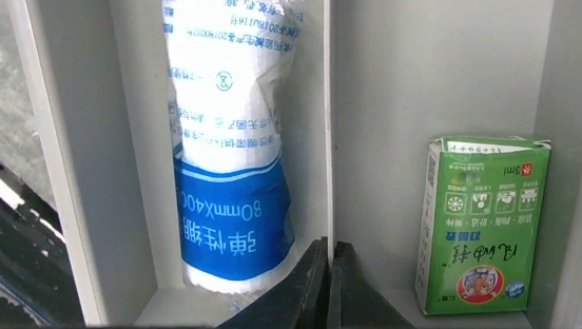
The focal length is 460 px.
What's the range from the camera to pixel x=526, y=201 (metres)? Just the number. 0.131
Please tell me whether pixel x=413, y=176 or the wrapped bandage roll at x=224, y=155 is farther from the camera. pixel x=413, y=176
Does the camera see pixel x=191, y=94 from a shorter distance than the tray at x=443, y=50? yep
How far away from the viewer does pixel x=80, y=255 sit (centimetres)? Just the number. 13.3
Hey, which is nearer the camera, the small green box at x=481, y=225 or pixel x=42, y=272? small green box at x=481, y=225
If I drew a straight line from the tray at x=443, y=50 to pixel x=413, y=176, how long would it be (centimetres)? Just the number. 4.1
